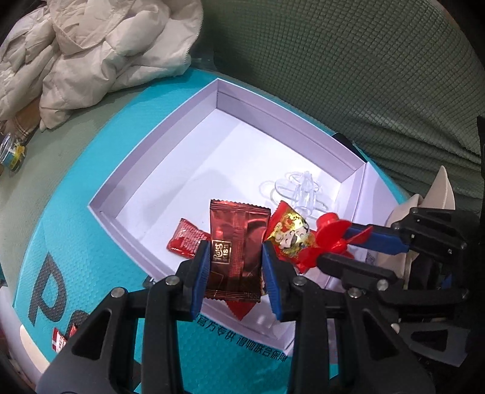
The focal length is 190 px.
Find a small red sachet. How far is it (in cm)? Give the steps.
Position in the image: (187, 241)
Endpoints: (180, 256), (196, 226)
Span in the image = sqrt((196 - 180)**2 + (256 - 226)**2) = 34 px
Physical span ~ 3.5 cm
Distance from the camera = focal length * physical span / span in the image = 190 * 3.5 / 34 = 19.6 cm
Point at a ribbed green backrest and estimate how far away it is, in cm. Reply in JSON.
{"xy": [348, 61], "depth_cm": 17.9}
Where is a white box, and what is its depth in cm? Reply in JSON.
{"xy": [169, 145], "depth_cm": 21.2}
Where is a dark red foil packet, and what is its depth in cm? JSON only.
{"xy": [235, 252], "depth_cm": 11.4}
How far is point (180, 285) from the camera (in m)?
0.072
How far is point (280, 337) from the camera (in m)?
0.133
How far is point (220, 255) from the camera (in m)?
0.113
